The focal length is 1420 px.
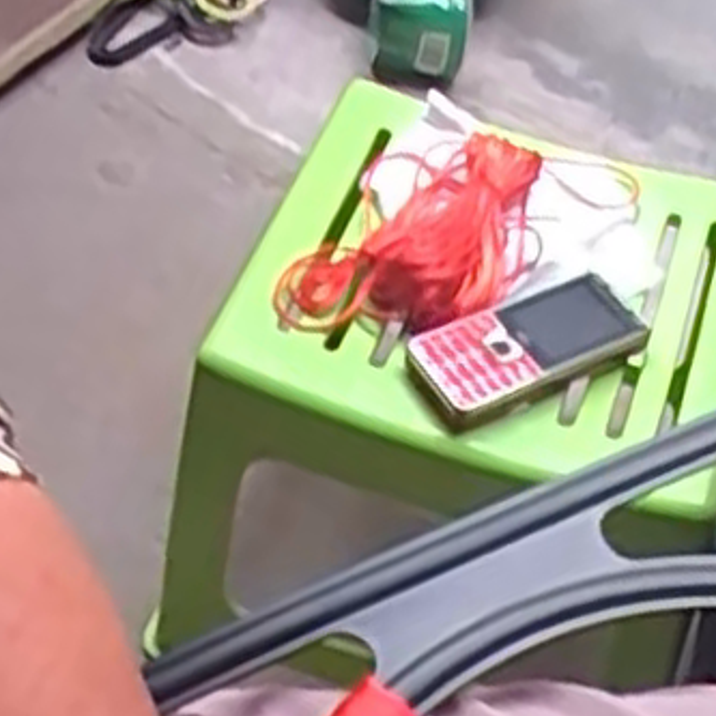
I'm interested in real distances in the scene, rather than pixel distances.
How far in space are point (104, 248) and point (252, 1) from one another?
14.30 inches

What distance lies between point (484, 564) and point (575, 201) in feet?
1.623

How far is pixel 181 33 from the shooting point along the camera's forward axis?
1442 millimetres

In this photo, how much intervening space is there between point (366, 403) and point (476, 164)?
18.4cm

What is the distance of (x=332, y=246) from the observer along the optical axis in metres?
0.802

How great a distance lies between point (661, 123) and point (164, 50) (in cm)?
51.4

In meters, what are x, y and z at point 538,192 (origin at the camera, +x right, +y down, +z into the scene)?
(0.110, -0.100, 0.860)

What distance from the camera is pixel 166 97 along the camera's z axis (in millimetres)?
1362

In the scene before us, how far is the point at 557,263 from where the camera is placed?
0.814 meters

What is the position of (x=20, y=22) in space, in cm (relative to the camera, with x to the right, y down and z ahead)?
(-30.5, -30.4, 130.8)

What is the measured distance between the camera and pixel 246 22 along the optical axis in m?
1.460

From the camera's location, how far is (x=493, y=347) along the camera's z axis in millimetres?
754

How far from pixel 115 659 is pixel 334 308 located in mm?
462

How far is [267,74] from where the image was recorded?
1411 mm

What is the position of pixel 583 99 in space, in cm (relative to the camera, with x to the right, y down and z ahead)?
(23.7, -27.0, 148.4)

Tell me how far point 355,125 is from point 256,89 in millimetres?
538

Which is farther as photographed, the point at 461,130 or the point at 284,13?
the point at 284,13

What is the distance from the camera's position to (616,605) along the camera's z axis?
38.3 cm

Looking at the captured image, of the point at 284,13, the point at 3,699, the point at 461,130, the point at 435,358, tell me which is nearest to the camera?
the point at 3,699

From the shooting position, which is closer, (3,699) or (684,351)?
(3,699)

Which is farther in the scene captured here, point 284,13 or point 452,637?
point 284,13

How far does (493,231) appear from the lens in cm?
81.1

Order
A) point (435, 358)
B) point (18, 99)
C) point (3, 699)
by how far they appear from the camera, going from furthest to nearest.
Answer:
point (18, 99) → point (435, 358) → point (3, 699)
